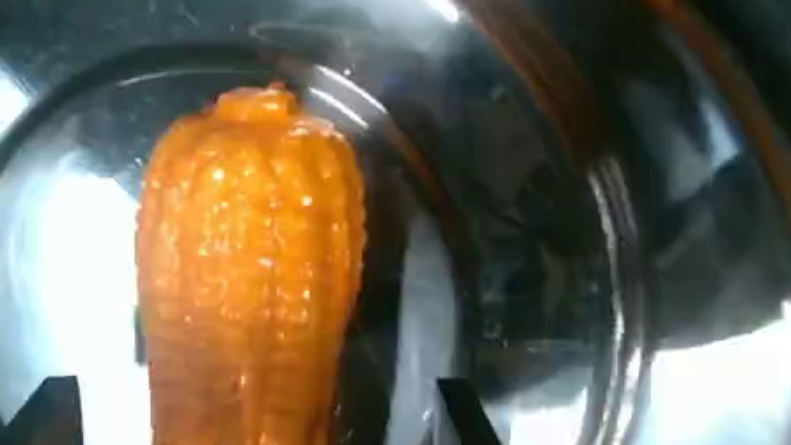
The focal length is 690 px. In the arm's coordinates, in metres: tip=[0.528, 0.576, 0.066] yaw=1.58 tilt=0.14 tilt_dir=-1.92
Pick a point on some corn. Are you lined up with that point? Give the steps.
Corn: at (249, 275)
Where the gripper would land: (262, 392)
Offset right in the image ≈ 0.004 m
Offset up in the image ≈ 0.035 m
Image right, in the arm's axes = (cos(yaw), sin(yaw)) = (cos(1.58), sin(1.58)) = (-0.009, 1.000)
Image up, in the arm's axes = (-sin(yaw), cos(yaw)) = (-1.000, -0.009)
Move = offset right × image right + offset up × image up = 0.004 × (-0.009, 1.000) + 0.035 × (-1.000, -0.009) = (-0.035, 0.004) m
New position = tip + move = (0.528, 0.576) + (-0.035, 0.004) = (0.493, 0.580) m
Distance to move = √((-0.035)² + 0.004²) = 0.035 m
Lined up (within 0.02 m)? 0.035 ≥ 0.02, so no
